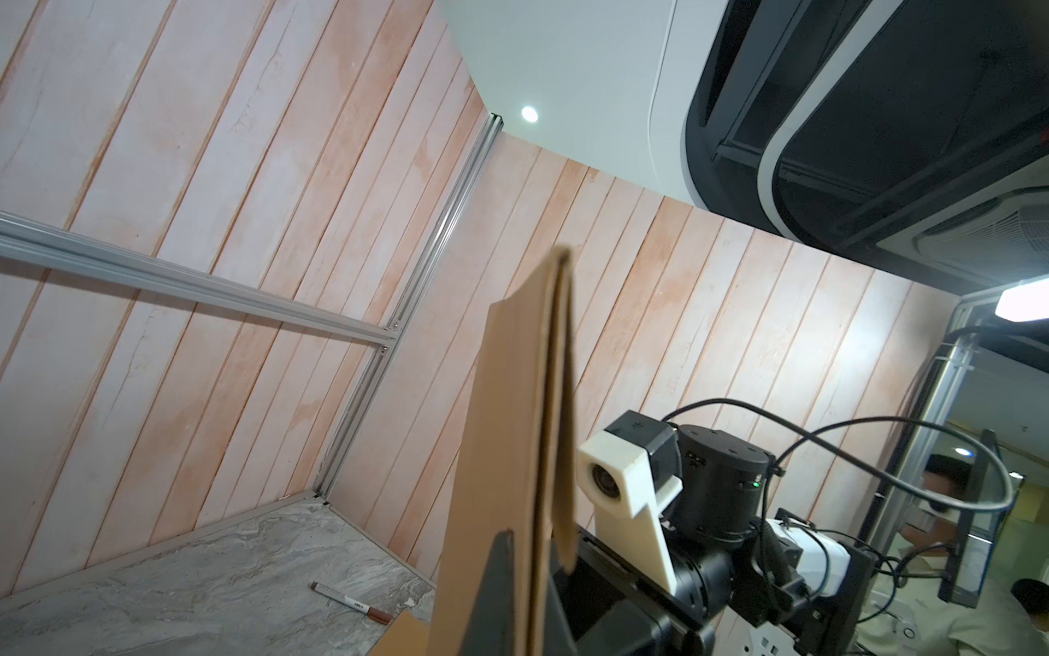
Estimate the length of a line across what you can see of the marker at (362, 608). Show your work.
True size ≈ 14.1 cm
Endpoints: (310, 585), (391, 621)
Apparent size = √((391 − 310)² + (621 − 585)²) = 89 px
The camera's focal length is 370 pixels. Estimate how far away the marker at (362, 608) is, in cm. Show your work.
Depth = focal length × true size / apparent size = 370 × 14.1 / 89 = 58.6 cm
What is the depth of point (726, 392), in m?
0.761
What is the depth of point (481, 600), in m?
0.070
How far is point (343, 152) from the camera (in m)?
0.605
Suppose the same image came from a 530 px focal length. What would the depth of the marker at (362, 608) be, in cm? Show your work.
Depth = focal length × true size / apparent size = 530 × 14.1 / 89 = 84.0 cm
